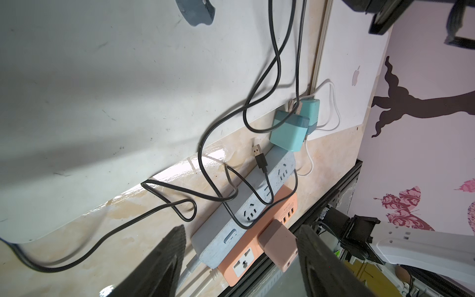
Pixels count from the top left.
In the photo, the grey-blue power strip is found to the left of the gripper.
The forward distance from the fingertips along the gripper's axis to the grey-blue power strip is 2.5 inches.
